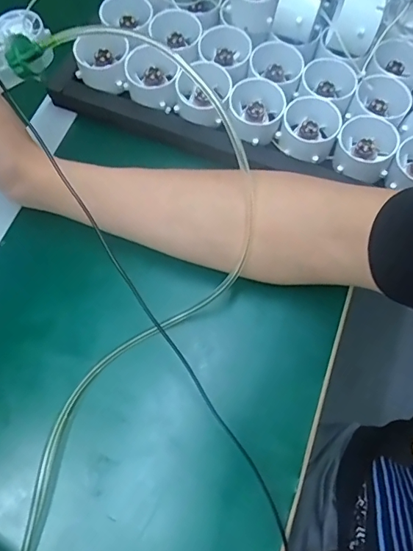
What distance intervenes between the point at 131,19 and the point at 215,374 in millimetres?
348

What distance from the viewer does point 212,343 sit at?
14.81 inches

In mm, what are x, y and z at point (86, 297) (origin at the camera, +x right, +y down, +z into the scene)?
(-102, 19, 389)

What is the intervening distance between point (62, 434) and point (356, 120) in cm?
35.4

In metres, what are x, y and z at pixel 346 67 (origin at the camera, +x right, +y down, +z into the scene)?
(0.127, -0.188, 0.419)

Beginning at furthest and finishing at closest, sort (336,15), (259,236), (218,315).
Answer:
(336,15) → (218,315) → (259,236)

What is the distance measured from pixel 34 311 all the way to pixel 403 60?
40.5 centimetres

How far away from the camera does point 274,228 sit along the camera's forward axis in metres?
0.335

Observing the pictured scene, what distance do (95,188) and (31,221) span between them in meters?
0.075

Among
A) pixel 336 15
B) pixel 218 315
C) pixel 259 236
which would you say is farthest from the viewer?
pixel 336 15

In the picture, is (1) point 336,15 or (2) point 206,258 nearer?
(2) point 206,258

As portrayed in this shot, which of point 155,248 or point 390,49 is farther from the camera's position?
point 390,49

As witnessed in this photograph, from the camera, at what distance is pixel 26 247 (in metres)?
0.394

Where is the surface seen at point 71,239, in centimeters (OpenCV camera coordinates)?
(-11.6, -3.1, 39.5)

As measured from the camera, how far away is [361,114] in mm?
403

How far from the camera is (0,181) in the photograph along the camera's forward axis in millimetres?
361

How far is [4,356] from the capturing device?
1.221ft

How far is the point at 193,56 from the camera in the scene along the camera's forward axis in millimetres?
435

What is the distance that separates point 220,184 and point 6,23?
1.033 feet

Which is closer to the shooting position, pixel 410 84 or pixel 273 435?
pixel 273 435

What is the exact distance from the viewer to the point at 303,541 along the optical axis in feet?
1.558

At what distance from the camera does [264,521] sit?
32.7 cm

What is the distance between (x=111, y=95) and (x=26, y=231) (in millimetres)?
159
